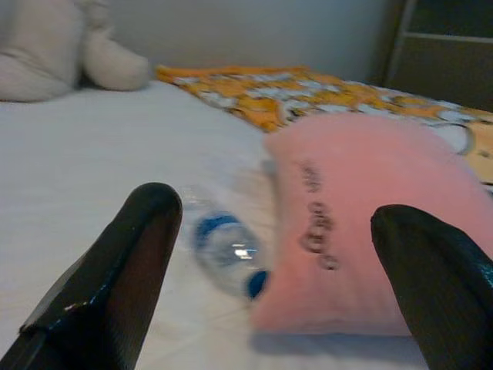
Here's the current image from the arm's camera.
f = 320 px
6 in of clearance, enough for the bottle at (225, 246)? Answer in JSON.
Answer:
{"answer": true}
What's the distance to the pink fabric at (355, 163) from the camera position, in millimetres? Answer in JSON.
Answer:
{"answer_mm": 318}
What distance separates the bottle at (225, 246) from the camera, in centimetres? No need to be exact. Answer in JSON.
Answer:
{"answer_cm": 33}
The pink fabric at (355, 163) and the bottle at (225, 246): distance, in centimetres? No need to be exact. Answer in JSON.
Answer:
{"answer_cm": 16}
